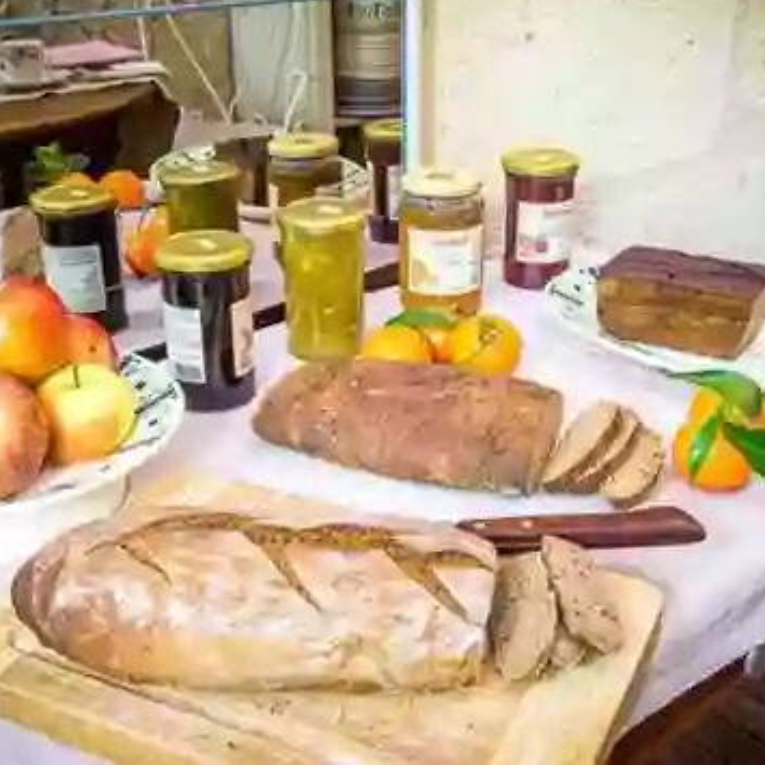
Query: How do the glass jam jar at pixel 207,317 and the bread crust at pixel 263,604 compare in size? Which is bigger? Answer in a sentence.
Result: Between the bread crust at pixel 263,604 and the glass jam jar at pixel 207,317, the bigger item is the bread crust.
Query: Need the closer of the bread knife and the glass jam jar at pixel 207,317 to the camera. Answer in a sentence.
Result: From the camera's viewpoint, the closer of the bread knife and the glass jam jar at pixel 207,317 is the bread knife.
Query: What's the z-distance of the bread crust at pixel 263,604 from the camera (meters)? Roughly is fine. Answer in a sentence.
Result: From where the picture was taken, the bread crust at pixel 263,604 is about 1.1 m away.
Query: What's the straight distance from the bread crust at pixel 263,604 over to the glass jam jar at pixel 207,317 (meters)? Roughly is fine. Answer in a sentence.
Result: A string stretched from the bread crust at pixel 263,604 to the glass jam jar at pixel 207,317 would measure 0.4 m.
